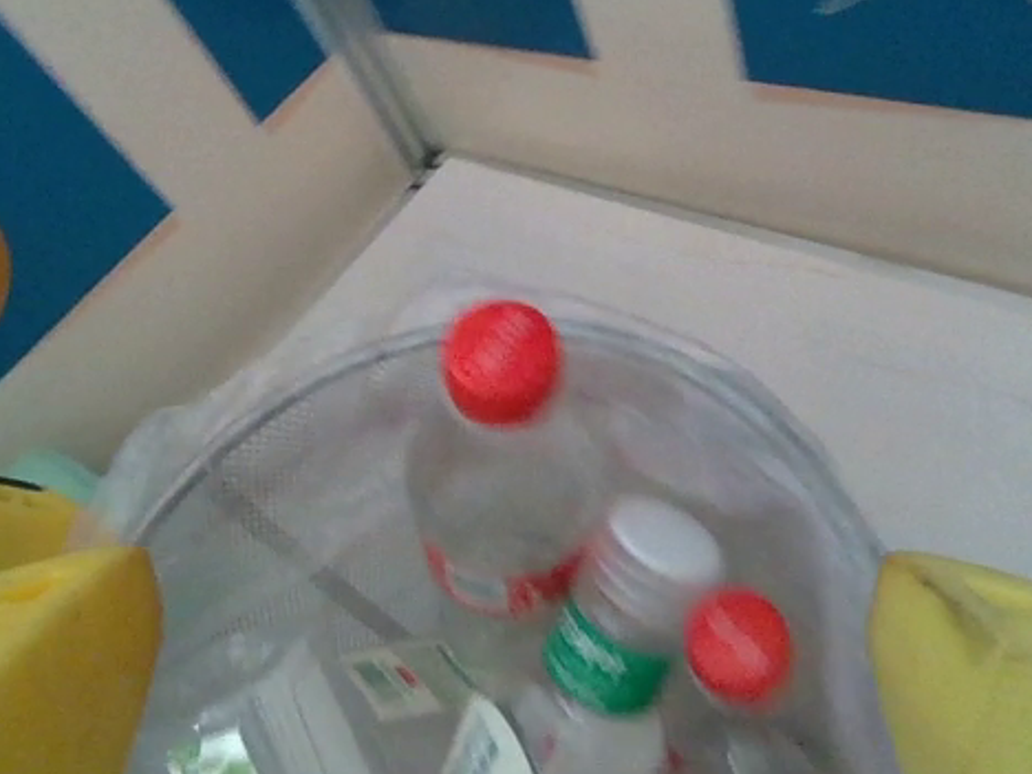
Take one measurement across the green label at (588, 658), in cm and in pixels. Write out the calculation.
Real span ≈ 3.8 cm
Opposite edges: (551, 637), (656, 698)
Span in the image = sqrt((656 - 551)^2 + (698 - 637)^2) = 121 px
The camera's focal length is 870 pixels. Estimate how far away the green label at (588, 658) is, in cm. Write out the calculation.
Depth = focal length * real span / span in the image = 870 * 3.8 / 121 = 27.3 cm
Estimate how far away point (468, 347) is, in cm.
21.6
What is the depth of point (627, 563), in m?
0.27
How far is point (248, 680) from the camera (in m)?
0.29
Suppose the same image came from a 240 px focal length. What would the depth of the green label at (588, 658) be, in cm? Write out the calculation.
Depth = focal length * real span / span in the image = 240 * 3.8 / 121 = 7.5 cm
